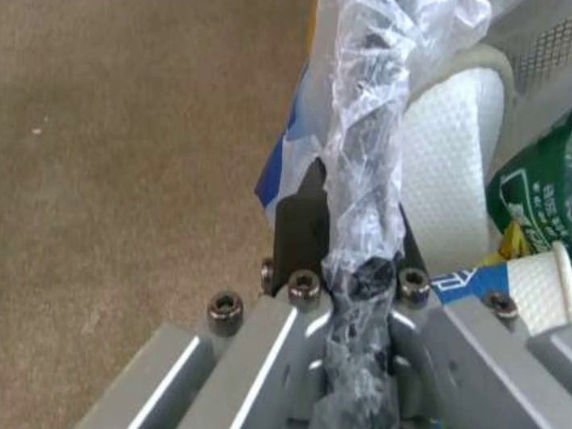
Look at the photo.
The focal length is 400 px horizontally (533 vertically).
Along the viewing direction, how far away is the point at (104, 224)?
approximately 544 millimeters
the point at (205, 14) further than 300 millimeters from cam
yes
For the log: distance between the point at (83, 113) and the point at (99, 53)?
approximately 115 millimeters
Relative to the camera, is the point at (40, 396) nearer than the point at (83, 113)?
yes
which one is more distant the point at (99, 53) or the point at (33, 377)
the point at (99, 53)
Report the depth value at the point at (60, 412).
approximately 433 millimeters
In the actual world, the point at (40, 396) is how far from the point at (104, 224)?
approximately 175 millimeters
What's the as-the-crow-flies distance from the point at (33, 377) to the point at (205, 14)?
approximately 574 millimeters
